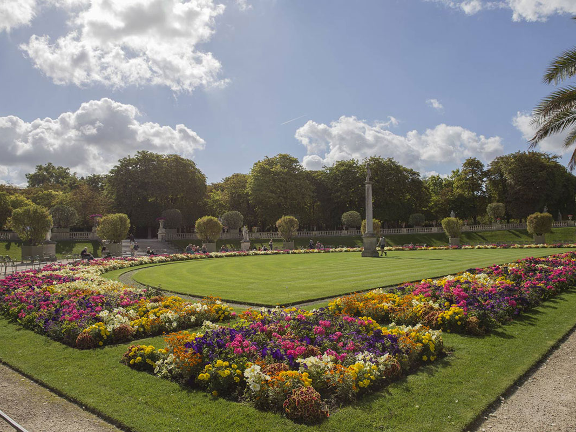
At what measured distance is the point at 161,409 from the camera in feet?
17.1

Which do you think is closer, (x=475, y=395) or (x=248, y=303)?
(x=475, y=395)

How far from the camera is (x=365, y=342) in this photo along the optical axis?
6805 millimetres

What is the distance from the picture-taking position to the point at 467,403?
530 cm

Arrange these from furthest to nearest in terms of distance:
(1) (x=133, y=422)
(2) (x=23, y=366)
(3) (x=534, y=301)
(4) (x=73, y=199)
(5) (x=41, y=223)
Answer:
(4) (x=73, y=199)
(5) (x=41, y=223)
(3) (x=534, y=301)
(2) (x=23, y=366)
(1) (x=133, y=422)

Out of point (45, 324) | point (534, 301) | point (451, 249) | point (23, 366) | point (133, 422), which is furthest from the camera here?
point (451, 249)

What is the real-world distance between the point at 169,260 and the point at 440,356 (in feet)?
90.9

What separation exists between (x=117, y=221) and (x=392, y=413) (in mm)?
35683

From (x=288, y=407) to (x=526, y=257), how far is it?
2549 cm

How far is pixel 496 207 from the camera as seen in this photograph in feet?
185

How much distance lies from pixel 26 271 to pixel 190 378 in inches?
727

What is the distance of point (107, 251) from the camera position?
34831 millimetres

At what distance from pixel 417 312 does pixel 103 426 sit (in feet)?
22.4

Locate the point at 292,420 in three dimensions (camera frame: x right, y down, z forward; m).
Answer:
(0.05, 2.50, 4.81)

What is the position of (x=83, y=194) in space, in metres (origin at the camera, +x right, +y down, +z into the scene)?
(-30.98, -3.30, 59.05)

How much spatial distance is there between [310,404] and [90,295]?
30.2 ft

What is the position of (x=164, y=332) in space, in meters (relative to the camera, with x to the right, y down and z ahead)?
(-2.86, 2.71, 9.08)

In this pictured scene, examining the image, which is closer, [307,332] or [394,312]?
[307,332]

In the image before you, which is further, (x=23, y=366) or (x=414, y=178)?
(x=414, y=178)

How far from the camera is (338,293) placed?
43.5ft

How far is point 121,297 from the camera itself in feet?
37.3

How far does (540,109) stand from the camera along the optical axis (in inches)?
530

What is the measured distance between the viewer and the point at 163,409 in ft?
17.1
